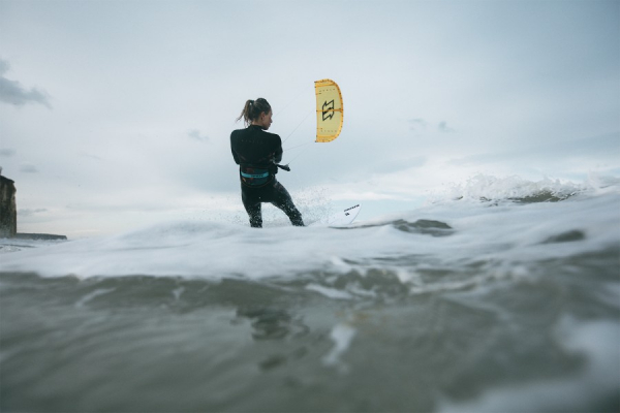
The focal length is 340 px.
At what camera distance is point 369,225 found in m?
3.95

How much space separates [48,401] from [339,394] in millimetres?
772

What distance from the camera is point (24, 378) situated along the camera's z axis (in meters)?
1.02

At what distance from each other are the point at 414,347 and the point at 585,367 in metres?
0.41

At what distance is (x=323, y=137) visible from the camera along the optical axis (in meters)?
8.69

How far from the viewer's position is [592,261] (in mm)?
1390

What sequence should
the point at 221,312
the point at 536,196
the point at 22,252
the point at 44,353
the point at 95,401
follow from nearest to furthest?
1. the point at 95,401
2. the point at 44,353
3. the point at 221,312
4. the point at 22,252
5. the point at 536,196

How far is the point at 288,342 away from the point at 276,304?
439 millimetres

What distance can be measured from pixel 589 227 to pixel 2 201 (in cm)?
1737

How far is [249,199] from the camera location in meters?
5.18

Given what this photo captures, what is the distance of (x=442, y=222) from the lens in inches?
141

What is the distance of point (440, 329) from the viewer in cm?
110

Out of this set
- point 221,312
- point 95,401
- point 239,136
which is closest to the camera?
point 95,401

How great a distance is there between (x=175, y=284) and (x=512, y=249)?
1914 millimetres

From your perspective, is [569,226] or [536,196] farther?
[536,196]

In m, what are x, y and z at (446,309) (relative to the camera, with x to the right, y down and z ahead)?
(0.50, 0.37, 1.24)

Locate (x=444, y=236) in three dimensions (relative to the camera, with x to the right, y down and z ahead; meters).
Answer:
(1.11, 0.25, 2.81)

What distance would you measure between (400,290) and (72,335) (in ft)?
4.47

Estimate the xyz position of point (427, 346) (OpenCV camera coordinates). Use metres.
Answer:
(0.35, 0.42, 1.01)

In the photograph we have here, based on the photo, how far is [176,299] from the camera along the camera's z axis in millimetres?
1686

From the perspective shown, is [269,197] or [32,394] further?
[269,197]

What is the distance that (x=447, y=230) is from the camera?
10.2 feet
